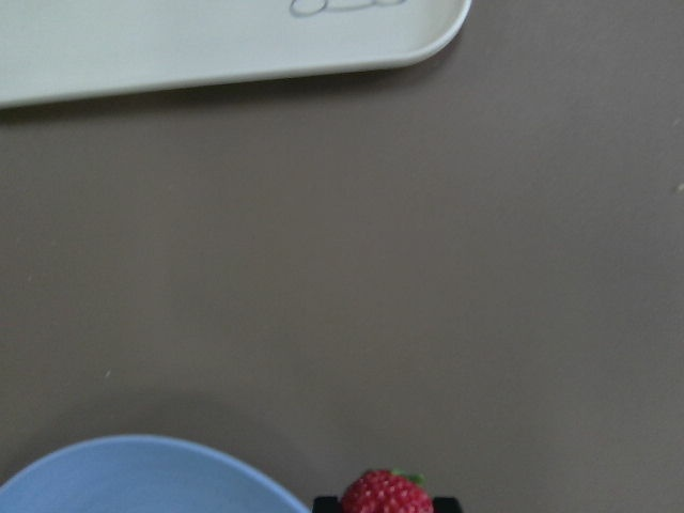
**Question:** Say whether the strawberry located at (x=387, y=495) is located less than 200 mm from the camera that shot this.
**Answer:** Yes.

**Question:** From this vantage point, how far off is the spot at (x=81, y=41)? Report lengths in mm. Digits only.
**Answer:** 281

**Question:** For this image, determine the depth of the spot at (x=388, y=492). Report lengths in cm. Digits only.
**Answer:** 13.3

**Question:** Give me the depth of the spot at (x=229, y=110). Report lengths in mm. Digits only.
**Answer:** 258

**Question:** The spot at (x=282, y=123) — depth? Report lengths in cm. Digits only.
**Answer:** 25.1

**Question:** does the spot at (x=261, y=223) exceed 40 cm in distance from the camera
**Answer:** No.

